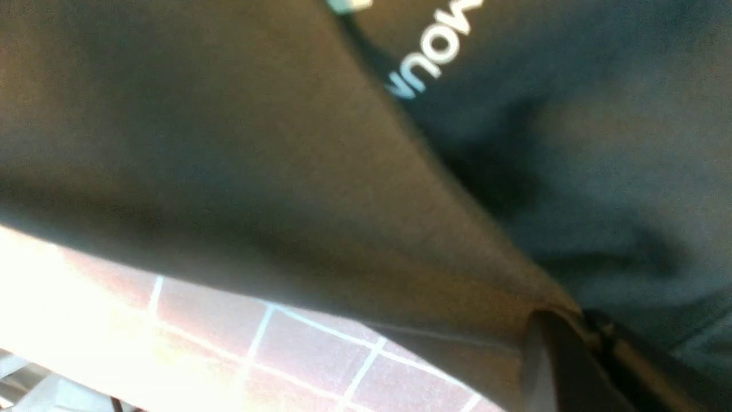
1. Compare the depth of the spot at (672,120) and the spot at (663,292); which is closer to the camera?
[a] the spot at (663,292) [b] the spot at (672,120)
[b]
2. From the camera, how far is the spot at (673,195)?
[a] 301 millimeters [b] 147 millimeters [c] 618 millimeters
[b]
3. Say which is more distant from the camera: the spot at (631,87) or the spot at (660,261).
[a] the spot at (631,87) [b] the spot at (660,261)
[b]
